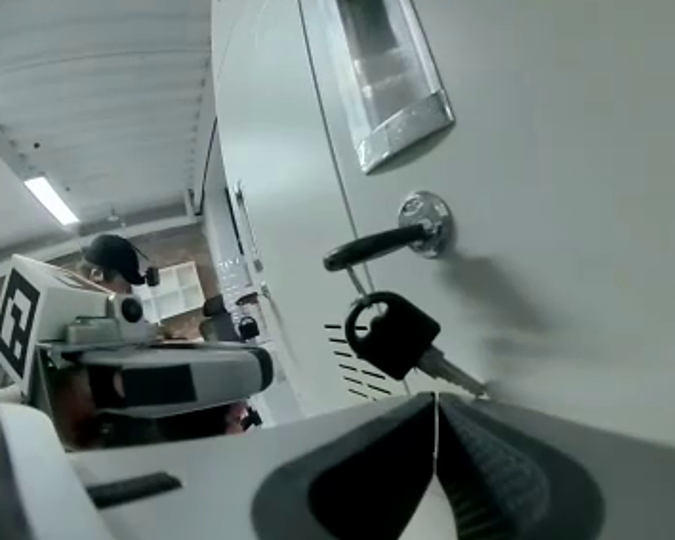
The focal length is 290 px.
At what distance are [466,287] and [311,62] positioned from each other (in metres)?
0.150

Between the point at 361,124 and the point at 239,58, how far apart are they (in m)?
0.245

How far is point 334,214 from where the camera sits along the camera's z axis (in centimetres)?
16.5

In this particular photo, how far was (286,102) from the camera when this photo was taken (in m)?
0.183

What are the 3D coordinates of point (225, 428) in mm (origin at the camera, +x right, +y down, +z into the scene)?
(-79, 104, 187)

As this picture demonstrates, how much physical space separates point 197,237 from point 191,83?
2509mm

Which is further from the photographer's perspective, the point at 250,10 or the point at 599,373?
the point at 250,10

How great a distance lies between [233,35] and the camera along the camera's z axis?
0.288m

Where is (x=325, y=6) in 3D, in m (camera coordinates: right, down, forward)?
(-0.017, -0.138, 0.124)

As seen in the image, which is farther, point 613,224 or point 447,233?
point 447,233

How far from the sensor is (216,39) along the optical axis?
0.377 m

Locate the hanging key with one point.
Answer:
(393, 331)

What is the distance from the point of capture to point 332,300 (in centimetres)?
20.1

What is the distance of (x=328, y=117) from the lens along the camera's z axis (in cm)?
14.5

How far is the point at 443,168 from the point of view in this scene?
0.094 meters

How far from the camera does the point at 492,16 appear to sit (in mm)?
59

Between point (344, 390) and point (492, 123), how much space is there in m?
0.228

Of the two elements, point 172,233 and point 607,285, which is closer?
point 607,285
